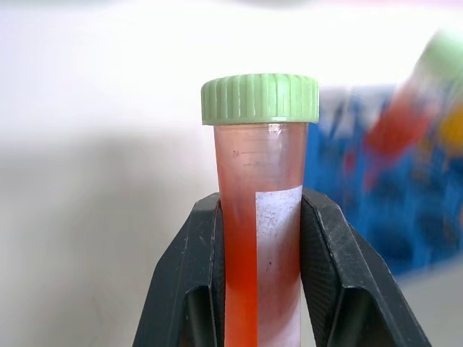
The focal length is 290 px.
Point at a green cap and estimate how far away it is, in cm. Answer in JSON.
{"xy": [265, 97], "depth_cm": 6.9}
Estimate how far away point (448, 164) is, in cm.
20.1
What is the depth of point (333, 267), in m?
0.061
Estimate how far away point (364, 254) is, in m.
0.063
